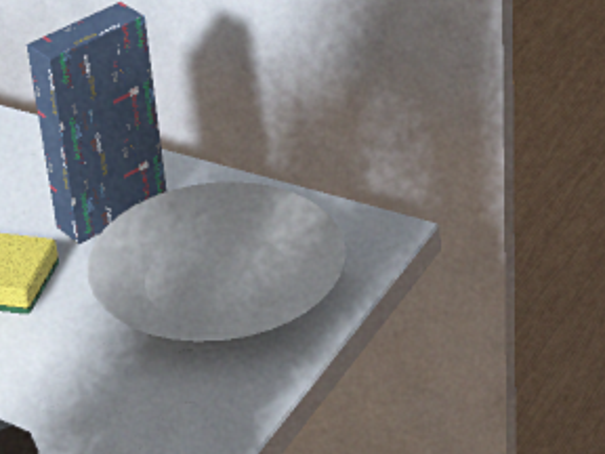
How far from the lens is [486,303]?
5.854 ft

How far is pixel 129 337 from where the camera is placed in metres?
1.523

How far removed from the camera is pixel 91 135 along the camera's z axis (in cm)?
157.7

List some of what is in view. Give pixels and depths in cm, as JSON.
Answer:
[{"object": "plate", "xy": [215, 261], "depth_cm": 158.6}, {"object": "sponge", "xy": [1, 270], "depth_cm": 156.0}, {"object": "box", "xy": [97, 118], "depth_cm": 157.3}]

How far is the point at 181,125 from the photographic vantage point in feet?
6.063

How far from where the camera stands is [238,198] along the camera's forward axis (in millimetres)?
1629

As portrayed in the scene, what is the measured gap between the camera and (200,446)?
1422mm
